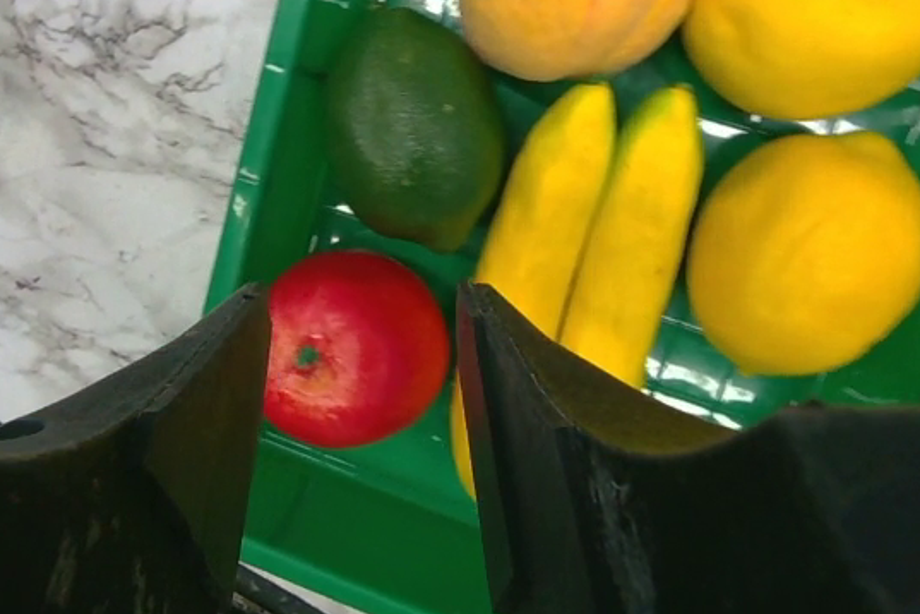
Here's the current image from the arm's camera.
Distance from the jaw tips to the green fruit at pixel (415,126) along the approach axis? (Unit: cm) 8.7 cm more.
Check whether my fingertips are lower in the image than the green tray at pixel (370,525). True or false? False.
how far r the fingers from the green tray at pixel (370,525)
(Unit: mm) The green tray at pixel (370,525) is 176 mm away.
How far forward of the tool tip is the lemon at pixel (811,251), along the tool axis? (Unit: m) 0.039 m forward.
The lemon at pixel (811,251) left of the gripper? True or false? false
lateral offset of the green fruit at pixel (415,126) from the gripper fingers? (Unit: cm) My estimate is 1.4 cm to the right.
